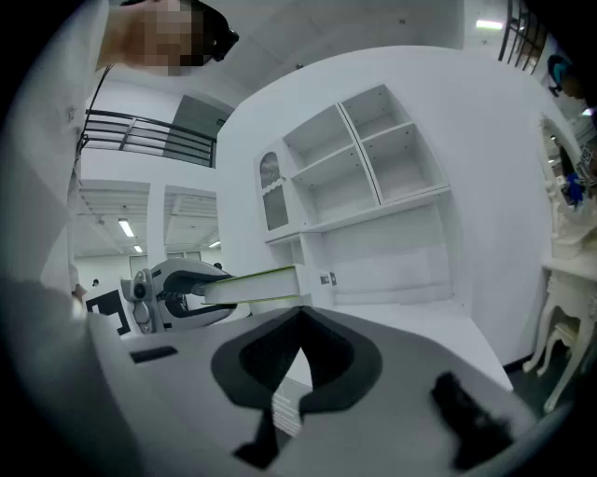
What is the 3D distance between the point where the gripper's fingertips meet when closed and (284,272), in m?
0.04

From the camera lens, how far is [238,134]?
5.641ft

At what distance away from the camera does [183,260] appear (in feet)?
0.53

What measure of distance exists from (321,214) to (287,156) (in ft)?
1.45

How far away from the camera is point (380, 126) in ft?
2.23

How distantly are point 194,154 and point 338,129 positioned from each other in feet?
9.36

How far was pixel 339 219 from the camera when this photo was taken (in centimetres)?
63.0

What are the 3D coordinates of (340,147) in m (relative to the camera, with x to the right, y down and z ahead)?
(0.264, -0.601, 0.832)

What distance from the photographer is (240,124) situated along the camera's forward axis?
171.8 cm

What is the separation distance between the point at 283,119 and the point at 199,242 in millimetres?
5573

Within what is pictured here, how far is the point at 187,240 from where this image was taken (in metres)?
4.38

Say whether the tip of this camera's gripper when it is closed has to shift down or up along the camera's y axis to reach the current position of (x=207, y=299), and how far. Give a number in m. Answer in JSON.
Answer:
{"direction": "down", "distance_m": 0.035}

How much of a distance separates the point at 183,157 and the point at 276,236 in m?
2.82

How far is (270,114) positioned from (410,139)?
1498 millimetres

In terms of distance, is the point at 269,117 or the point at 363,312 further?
the point at 269,117

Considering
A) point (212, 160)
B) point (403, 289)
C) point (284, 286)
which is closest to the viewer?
point (284, 286)

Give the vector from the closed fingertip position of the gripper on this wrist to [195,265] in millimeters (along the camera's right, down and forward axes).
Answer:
(-137, -14, 59)

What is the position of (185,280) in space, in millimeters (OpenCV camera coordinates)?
(-165, 63, 165)

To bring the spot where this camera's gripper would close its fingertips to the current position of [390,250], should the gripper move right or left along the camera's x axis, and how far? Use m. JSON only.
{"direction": "right", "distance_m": 0.509}

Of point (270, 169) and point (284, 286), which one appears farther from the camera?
point (270, 169)

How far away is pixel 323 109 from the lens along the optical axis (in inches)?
25.17

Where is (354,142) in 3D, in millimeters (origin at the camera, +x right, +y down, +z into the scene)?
(250, -446, 562)

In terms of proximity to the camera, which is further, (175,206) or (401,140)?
(175,206)

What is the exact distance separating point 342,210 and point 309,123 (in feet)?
1.91

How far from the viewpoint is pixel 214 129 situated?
3470 mm

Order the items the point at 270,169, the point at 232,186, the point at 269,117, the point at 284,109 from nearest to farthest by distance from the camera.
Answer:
the point at 270,169 < the point at 284,109 < the point at 269,117 < the point at 232,186

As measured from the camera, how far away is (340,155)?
24.79 inches
